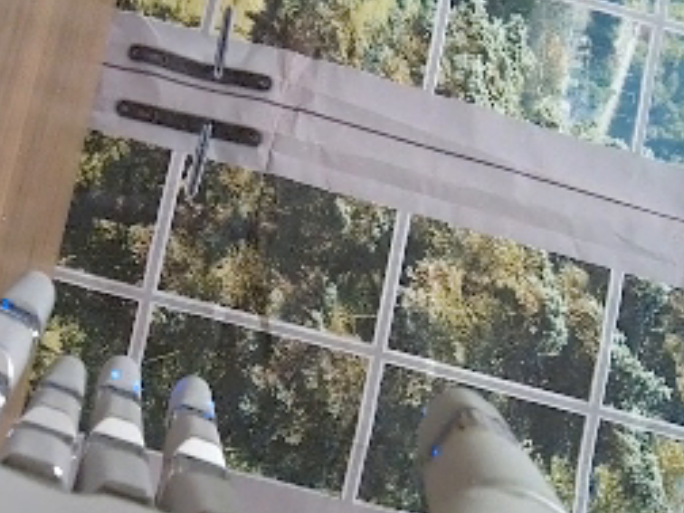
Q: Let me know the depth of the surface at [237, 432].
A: 485 mm.
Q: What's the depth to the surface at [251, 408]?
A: 490 mm.
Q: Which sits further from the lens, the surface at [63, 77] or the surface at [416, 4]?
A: The surface at [416, 4].
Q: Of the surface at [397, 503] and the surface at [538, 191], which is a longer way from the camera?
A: The surface at [538, 191].
